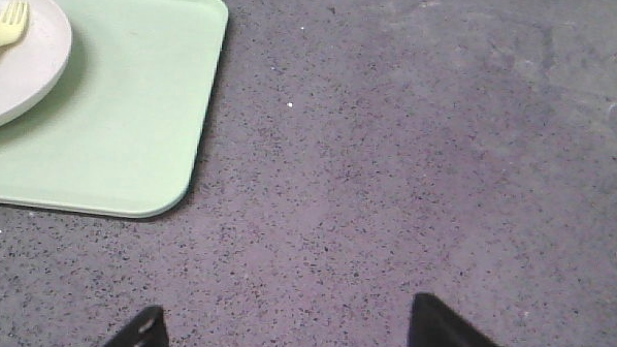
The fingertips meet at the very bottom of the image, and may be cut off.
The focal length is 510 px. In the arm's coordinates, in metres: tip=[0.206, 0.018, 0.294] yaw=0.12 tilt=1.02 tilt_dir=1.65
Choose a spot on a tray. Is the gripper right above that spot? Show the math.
Tray: pixel (106, 146)
Going straight down, the gripper lands: below the image
Offset right in the image ≈ -0.127 m
Offset up in the image ≈ 0.224 m
Image right, in the arm's axes = (cos(yaw), sin(yaw)) = (cos(0.12), sin(0.12)) = (0.993, 0.120)
Image up, in the arm's axes = (-sin(yaw), cos(yaw)) = (-0.120, 0.993)
Move = offset right · image right + offset up · image up = -0.127 · (0.993, 0.120) + 0.224 · (-0.120, 0.993) = (-0.153, 0.207) m
Target = tip + move = (0.206, 0.018) + (-0.153, 0.207) = (0.053, 0.225) m
Distance to move = √((-0.153)² + 0.207²) = 0.257 m
Lined up (within 0.02 m)? 0.257 ≥ 0.02, so no
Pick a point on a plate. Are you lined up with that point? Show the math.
Plate: pixel (26, 68)
Going straight down, the gripper lands: below the image
Offset right in the image ≈ -0.208 m
Offset up in the image ≈ 0.306 m
Image right, in the arm's axes = (cos(yaw), sin(yaw)) = (cos(0.12), sin(0.12)) = (0.993, 0.120)
Image up, in the arm's axes = (-sin(yaw), cos(yaw)) = (-0.120, 0.993)
Move = offset right · image right + offset up · image up = -0.208 · (0.993, 0.120) + 0.306 · (-0.120, 0.993) = (-0.243, 0.279) m
Target = tip + move = (0.206, 0.018) + (-0.243, 0.279) = (-0.037, 0.297) m
Distance to move = √((-0.243)² + 0.279²) = 0.370 m
Lined up (within 0.02 m)? 0.370 ≥ 0.02, so no
